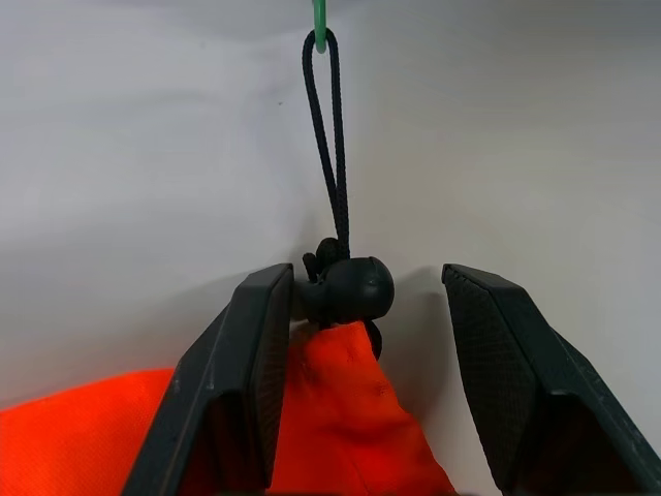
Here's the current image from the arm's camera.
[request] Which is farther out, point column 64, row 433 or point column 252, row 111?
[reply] point column 252, row 111
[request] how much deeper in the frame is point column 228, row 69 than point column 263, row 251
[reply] 1.1 inches
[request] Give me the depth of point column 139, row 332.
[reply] 3.8 inches
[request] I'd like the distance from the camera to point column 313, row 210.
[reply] 4.4 inches
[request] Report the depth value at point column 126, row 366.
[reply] 3.6 inches
